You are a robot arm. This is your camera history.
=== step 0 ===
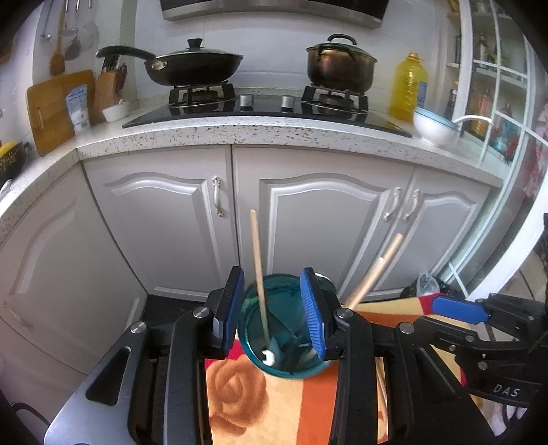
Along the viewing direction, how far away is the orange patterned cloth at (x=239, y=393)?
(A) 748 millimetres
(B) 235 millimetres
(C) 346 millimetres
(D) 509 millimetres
B
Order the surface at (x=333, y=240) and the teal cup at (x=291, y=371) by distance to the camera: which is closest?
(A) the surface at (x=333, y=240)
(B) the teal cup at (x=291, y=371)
B
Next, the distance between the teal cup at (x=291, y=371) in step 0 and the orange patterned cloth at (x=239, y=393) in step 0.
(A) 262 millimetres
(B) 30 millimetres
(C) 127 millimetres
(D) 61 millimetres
C
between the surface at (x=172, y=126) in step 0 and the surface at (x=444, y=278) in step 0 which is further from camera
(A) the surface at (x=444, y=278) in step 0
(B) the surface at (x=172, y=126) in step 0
A
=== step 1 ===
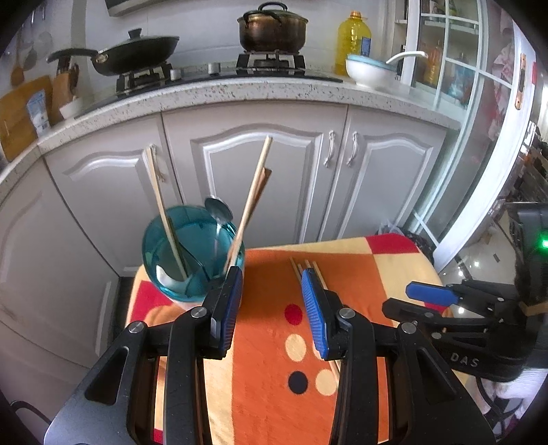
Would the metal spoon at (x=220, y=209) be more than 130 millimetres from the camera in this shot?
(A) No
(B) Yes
B
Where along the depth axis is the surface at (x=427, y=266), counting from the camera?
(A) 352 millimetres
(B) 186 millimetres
A
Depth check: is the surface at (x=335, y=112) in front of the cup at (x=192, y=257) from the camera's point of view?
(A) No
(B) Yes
A
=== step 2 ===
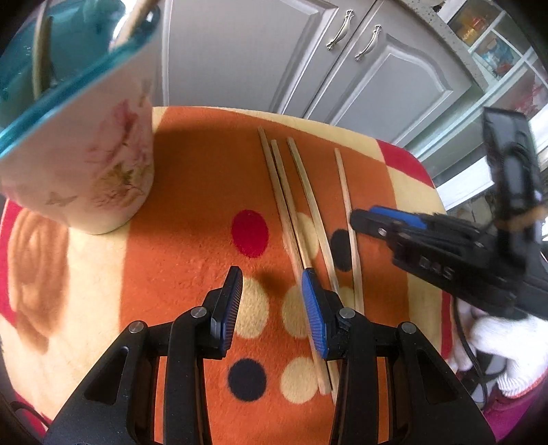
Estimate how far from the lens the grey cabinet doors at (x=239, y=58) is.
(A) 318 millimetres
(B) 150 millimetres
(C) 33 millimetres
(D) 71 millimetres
A
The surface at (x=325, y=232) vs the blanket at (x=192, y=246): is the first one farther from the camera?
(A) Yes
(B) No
A
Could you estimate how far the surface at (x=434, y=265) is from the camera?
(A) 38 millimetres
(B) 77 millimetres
B
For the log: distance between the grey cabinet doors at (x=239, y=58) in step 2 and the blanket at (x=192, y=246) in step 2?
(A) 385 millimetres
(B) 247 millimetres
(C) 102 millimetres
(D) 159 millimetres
A
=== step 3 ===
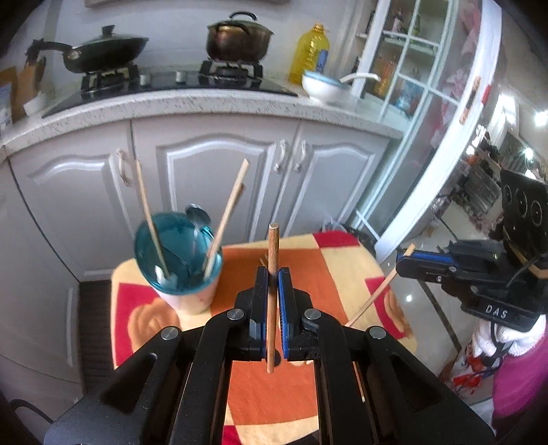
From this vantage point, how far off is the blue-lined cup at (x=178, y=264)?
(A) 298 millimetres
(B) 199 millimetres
A
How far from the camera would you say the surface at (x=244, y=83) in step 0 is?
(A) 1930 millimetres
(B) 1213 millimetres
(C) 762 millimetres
C
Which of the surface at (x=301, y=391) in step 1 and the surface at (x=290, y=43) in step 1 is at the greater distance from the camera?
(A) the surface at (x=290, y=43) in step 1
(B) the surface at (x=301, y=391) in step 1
A
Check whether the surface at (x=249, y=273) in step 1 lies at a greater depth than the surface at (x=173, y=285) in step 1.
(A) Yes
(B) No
A
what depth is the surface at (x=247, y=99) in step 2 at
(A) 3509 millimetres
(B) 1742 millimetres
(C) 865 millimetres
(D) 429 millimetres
D
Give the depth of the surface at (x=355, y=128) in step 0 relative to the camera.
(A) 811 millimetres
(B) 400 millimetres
B
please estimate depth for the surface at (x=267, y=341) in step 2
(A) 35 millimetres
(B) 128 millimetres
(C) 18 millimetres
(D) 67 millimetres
B
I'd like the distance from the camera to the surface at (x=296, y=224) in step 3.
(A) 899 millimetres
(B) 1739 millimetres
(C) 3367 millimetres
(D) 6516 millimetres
A
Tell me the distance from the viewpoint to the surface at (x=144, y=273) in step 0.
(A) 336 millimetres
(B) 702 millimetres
B
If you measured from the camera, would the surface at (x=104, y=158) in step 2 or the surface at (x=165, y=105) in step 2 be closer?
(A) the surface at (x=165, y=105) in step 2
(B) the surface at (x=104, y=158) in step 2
B
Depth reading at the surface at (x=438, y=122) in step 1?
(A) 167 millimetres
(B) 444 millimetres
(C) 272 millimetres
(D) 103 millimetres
B
